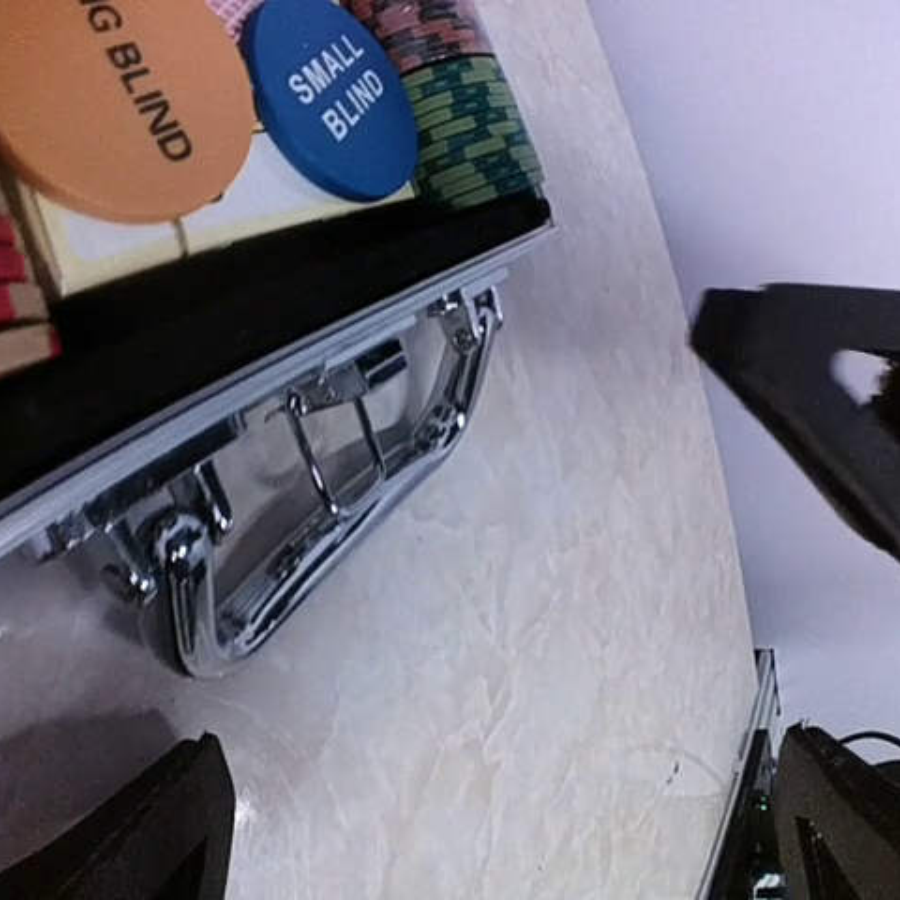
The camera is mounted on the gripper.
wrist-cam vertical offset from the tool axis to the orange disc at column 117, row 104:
up 98 millimeters
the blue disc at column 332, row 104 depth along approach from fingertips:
69 millimeters
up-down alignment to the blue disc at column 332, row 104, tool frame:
up 97 millimeters
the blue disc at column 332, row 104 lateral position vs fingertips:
left 31 millimeters
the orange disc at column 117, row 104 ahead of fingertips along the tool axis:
24 millimeters
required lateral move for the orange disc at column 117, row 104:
left
